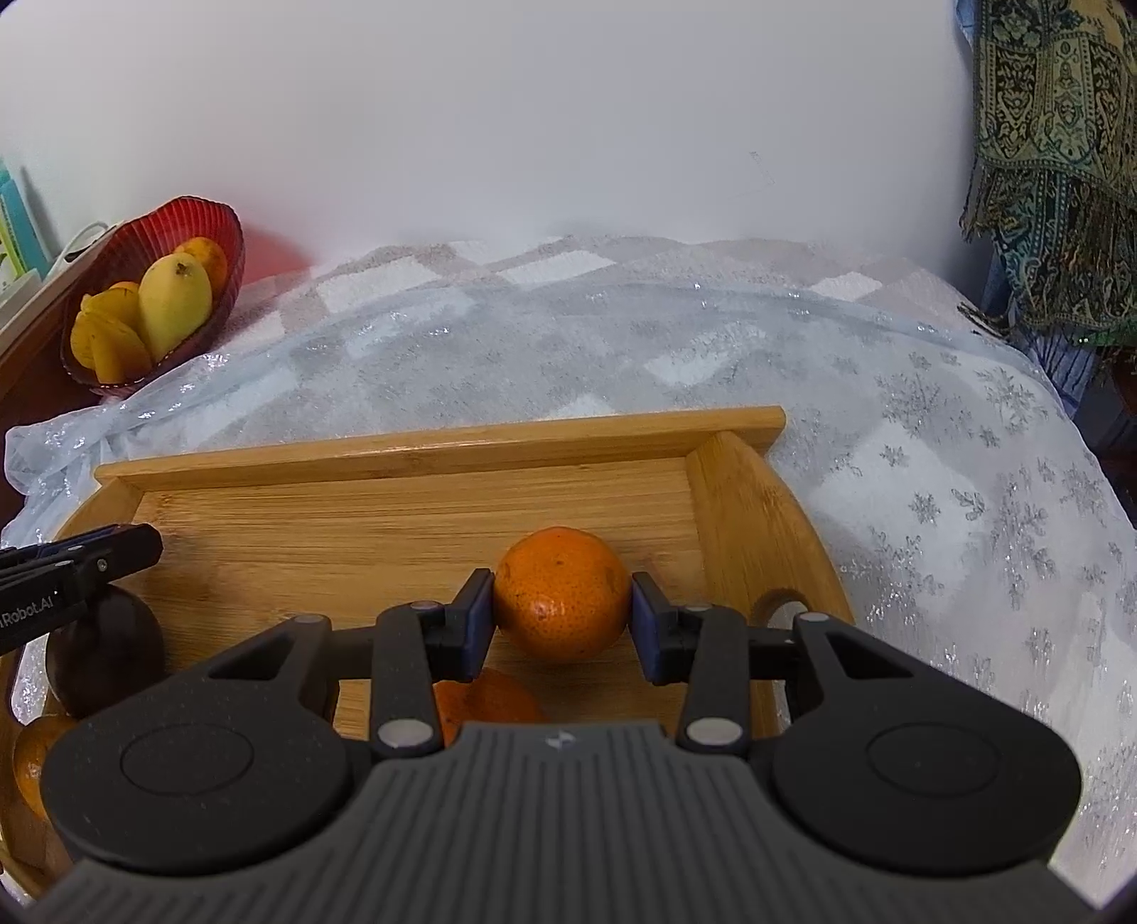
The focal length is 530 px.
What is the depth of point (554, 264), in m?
0.416
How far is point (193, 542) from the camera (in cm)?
21.4
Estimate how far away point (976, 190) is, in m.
0.334
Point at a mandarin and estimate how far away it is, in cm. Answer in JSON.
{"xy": [562, 594], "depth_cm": 12.3}
